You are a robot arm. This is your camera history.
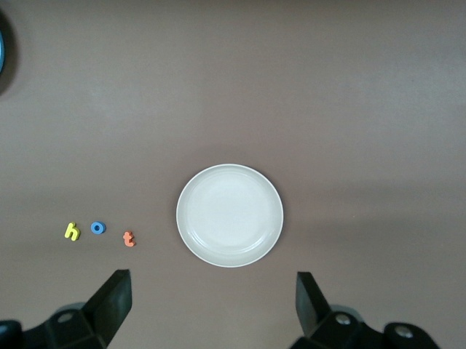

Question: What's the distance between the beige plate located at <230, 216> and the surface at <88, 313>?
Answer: 43.3 cm

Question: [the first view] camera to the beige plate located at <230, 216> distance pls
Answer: 54.2 cm

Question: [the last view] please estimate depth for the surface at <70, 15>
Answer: 50.3 cm

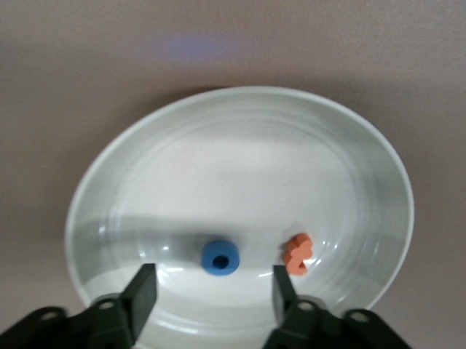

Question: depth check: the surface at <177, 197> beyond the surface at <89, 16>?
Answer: yes

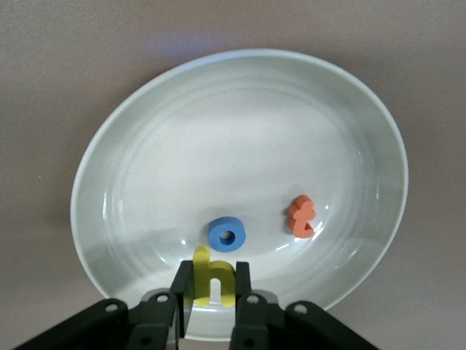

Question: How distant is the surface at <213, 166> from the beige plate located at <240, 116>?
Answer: 3.4 cm

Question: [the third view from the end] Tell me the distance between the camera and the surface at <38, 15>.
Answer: 50.5 cm

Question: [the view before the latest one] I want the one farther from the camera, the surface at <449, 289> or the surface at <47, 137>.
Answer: the surface at <449, 289>

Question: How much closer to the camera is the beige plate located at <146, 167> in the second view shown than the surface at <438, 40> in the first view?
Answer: 32.7 cm

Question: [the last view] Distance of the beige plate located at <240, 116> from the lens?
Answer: 15.9 cm

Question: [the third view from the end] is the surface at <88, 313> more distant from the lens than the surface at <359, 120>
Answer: no

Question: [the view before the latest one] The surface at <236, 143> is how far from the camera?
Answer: 15.6 cm

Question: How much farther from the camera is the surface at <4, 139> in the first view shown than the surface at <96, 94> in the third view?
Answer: 39.7 cm

